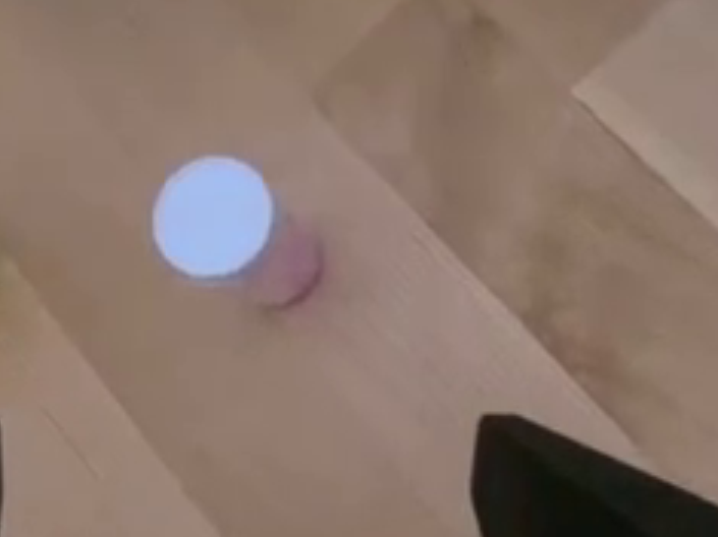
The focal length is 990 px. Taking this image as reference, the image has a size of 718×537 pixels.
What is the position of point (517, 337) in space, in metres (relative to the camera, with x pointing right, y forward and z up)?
(0.037, 0.253, -0.017)

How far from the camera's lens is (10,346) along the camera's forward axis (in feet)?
0.889

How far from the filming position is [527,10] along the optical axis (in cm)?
26.7

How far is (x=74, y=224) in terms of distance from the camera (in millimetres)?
275

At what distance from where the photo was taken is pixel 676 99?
25.8cm

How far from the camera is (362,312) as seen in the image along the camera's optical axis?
25.9 cm

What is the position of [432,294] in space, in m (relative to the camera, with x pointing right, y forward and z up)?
(0.017, 0.257, -0.007)

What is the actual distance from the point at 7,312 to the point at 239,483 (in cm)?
8.4

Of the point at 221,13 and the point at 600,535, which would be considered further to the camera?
the point at 221,13

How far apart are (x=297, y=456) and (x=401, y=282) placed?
5.2 centimetres

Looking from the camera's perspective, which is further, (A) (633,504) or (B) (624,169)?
(B) (624,169)

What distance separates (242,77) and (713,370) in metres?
0.139

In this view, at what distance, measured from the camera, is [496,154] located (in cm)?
26.1

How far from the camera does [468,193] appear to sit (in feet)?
0.855

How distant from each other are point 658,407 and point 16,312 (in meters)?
0.169

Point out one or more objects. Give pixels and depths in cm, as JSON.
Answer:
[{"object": "pinkish small bottle", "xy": [233, 236], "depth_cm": 20.3}]

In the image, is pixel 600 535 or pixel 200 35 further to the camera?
pixel 200 35

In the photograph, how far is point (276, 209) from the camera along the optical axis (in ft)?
0.681
